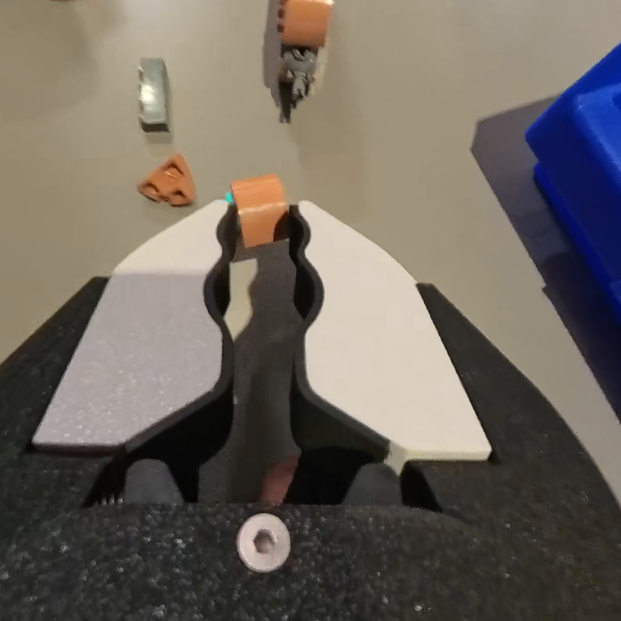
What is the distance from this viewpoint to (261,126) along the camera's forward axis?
18.2 cm

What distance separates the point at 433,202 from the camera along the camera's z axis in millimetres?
190

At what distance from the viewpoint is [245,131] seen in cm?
18.0

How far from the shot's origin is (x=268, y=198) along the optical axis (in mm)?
138

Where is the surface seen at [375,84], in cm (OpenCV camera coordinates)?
(3.0, -10.7, 19.5)

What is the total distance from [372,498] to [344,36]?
205 mm

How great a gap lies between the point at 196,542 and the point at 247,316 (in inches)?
4.66

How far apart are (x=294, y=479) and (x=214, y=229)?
0.096 meters

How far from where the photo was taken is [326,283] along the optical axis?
9.6 cm

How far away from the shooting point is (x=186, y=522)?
0.055 metres

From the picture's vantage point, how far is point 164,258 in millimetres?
98

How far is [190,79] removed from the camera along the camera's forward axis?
179mm

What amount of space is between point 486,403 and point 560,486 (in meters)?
0.014

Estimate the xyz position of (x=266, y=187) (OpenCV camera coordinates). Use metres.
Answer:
(-0.015, -0.041, 0.139)

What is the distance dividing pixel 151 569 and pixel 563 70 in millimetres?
259

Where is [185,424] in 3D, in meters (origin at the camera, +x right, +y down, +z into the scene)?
(-0.020, 0.017, 0.070)

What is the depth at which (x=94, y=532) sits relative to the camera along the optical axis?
53 millimetres
